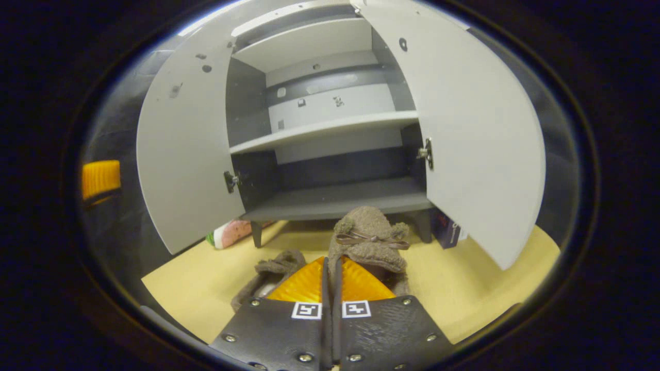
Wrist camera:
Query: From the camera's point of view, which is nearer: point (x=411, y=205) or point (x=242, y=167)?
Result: Point (x=411, y=205)
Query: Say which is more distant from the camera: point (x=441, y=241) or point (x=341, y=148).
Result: Point (x=341, y=148)
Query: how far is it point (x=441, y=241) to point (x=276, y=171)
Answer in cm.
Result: 59.1 centimeters
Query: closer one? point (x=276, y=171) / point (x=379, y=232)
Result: Point (x=379, y=232)
